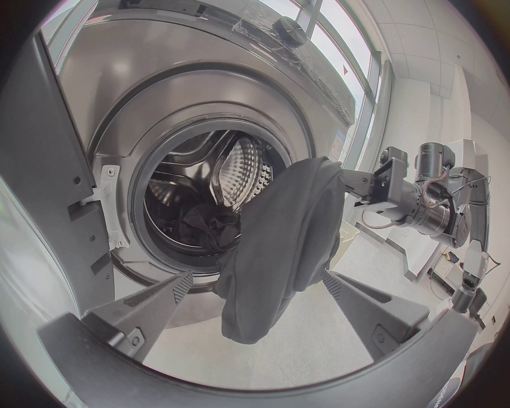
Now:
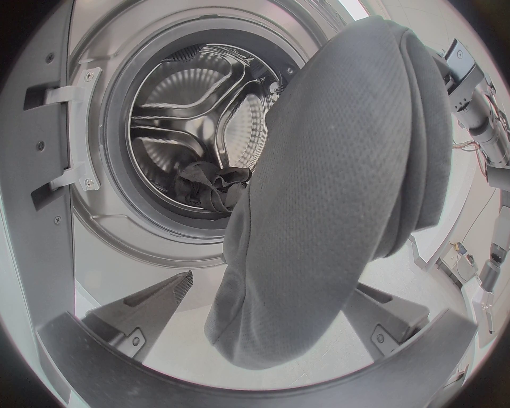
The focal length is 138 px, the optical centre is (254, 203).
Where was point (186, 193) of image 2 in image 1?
[188, 235]
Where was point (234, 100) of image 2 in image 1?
[227, 145]
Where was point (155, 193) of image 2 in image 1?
[166, 240]
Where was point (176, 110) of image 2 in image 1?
[176, 157]
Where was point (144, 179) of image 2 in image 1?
[157, 230]
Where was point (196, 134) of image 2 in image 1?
[195, 176]
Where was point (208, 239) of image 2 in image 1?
[207, 273]
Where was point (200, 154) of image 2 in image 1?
[198, 191]
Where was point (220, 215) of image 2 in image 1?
[215, 252]
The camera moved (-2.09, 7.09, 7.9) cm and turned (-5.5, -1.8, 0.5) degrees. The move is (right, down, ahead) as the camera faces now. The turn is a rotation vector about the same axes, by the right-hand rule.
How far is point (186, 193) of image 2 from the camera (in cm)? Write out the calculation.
In image 1: (188, 235)
Lens distortion: too large to triangulate
Depth by eye ~ 26.5 cm
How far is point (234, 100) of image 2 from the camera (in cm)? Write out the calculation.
In image 1: (227, 145)
Lens distortion: too large to triangulate
Depth by eye ~ 36.4 cm
